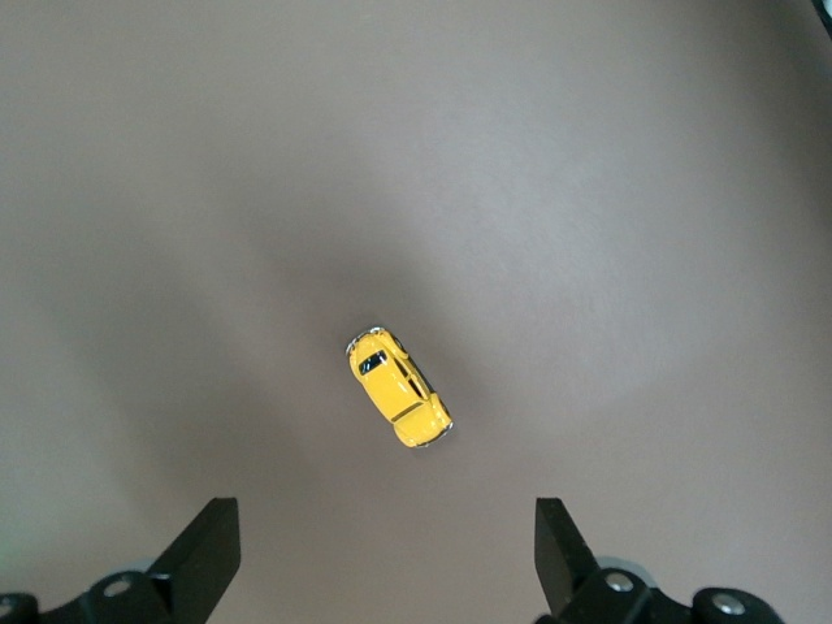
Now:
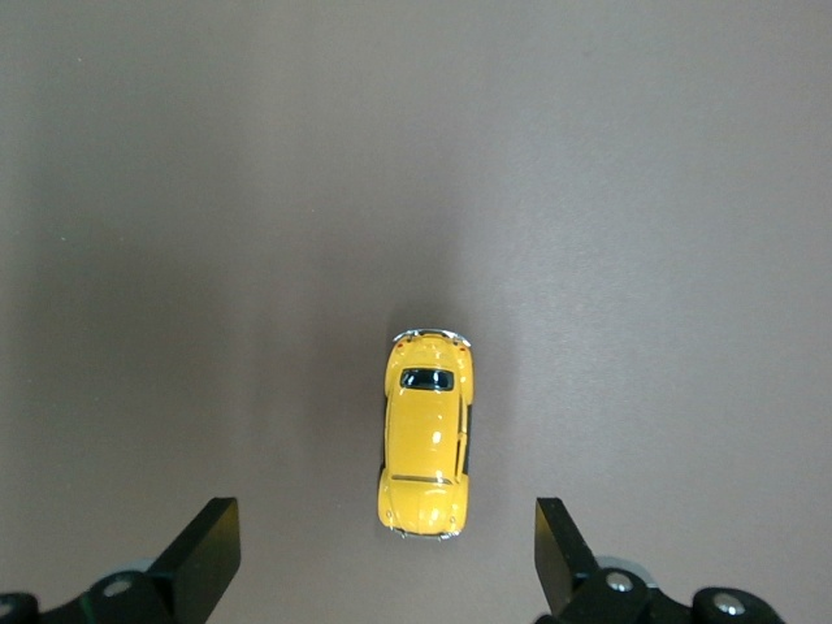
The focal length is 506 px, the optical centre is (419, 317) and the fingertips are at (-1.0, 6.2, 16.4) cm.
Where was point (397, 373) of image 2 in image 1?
[357, 368]
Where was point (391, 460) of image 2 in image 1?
[385, 413]
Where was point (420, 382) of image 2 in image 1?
[375, 364]
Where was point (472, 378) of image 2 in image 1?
[397, 346]
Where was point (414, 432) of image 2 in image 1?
[387, 391]
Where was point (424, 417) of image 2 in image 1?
[387, 381]
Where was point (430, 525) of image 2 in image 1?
[435, 431]
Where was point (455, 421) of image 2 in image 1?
[400, 373]
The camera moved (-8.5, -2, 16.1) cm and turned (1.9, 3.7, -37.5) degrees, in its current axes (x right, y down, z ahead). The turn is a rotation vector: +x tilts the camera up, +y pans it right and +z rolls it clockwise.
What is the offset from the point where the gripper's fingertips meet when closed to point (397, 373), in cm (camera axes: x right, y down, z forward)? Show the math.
Match in image 1: (357, 368)
Lens distortion: small
With the camera's turn undone = (357, 368) rotated by (-1.9, -3.7, 37.5) degrees = (302, 325)
Parallax in x = 302 - 397 = -95 px
Pixels from centre = 302 - 419 = -117 px
Depth = (focal length * move right - pixels from centre * move ahead) / parallax = (506 * (-8.5) - (-117) * 16.1) / (-95) = (-4301 - (-1883.7)) / (-95) = -2417.3 / (-95) = 25.4 cm
Right of the camera = (x - centre x) * depth / focal length = (397 - 419) * 25.4 / 506 = -1.1 cm
Down from the camera = (y - centre y) * depth / focal length = (373 - 317) * 25.4 / 506 = 2.8 cm
Offset = (right, down, depth) - fingertips = (-1.1, 2.8, 25.4) - (-1.0, 6.2, 16.4) = (-0.1, -3.4, 9.0) cm
Between the fingers? no
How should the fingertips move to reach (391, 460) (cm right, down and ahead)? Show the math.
Match in image 1: (385, 413)
Lens distortion: small
With the camera's turn undone = (385, 413) rotated by (-1.9, -3.7, 37.5) degrees = (296, 379)
Parallax in x = 296 - 391 = -95 px
Pixels from centre = 296 - 419 = -123 px
Depth = (focal length * move right - pixels from centre * move ahead) / parallax = (506 * (-8.5) - (-123) * 16.1) / (-95) = (-4301 - (-1980.3)) / (-95) = -2320.7 / (-95) = 24.4 cm
Right of the camera = (x - centre x) * depth / focal length = (391 - 419) * 24.4 / 506 = -1.4 cm
Down from the camera = (y - centre y) * depth / focal length = (460 - 317) * 24.4 / 506 = 6.9 cm
Offset = (right, down, depth) - fingertips = (-1.4, 6.9, 24.4) - (-1.0, 6.2, 16.4) = (-0.4, 0.7, 8.0) cm
Between the fingers? no
